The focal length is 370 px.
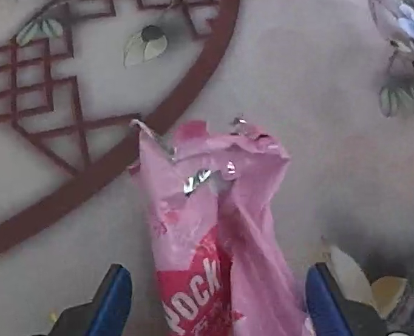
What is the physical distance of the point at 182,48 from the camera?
18.9cm

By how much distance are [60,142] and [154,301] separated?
0.252 ft

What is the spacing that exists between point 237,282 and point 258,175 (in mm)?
33

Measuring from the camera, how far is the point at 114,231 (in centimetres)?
13.9

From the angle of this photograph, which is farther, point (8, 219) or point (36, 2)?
point (36, 2)

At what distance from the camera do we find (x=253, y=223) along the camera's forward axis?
0.108 meters

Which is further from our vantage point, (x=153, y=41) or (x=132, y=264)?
(x=153, y=41)

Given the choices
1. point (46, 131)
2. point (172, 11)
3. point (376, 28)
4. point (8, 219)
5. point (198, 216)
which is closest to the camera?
point (198, 216)

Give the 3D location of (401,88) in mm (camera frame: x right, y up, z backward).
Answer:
(123, 52, -212)

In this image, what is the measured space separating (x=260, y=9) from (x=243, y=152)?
0.142 m

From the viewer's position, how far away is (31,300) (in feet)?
0.396

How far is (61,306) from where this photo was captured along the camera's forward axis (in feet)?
0.401

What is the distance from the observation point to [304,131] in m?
0.179

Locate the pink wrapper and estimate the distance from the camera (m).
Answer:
[230,282], 0.104 m

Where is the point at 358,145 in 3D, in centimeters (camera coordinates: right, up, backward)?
(7.8, 1.2, -18.1)

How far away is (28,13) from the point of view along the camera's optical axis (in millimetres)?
183

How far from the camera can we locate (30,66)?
0.548 feet

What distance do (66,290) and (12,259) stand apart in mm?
25
